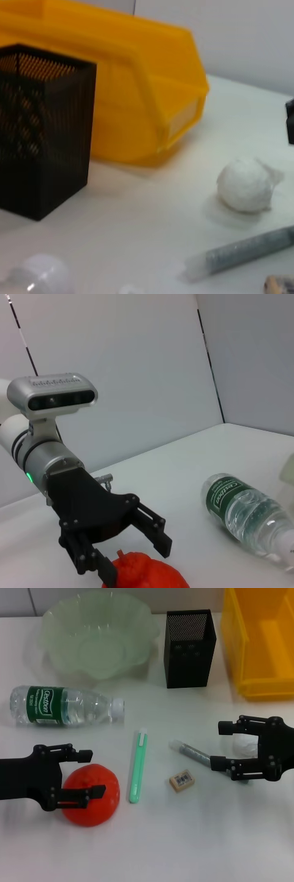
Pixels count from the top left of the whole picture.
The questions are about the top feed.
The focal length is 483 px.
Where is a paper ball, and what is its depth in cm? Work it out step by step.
Position in the image: (246, 185)
Opposite edges: (235, 210), (260, 159)
Apparent size = √((260 - 235)² + (210 - 159)²) = 57 px
True size ≈ 5.0 cm
Distance = focal length · true size / apparent size = 483 · 5.0 / 57 = 42.4 cm
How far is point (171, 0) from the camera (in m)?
0.86
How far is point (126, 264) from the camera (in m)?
0.34
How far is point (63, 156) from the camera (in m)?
0.37
